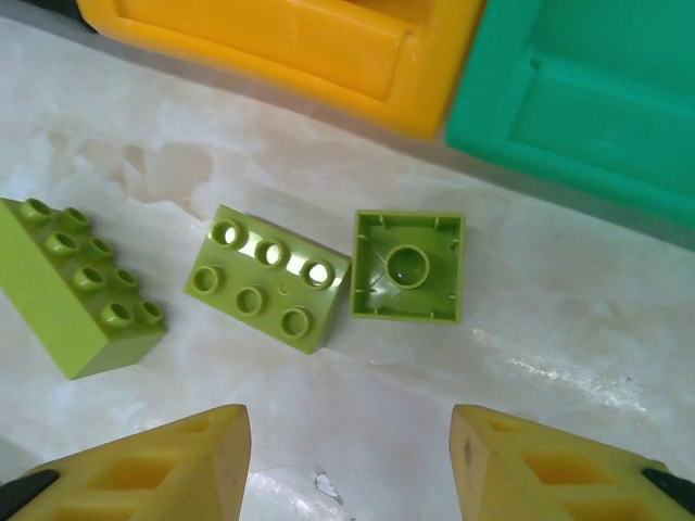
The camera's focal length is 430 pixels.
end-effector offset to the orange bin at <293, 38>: left by 15 millimeters / up by 78 millimeters / forward by 62 millimeters
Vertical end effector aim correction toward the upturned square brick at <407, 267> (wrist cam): up
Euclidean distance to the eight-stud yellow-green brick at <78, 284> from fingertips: 102 millimeters
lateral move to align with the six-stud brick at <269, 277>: left by 25 millimeters
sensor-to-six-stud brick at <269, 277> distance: 134 millimeters
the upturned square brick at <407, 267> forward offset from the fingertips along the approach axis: 49 millimeters
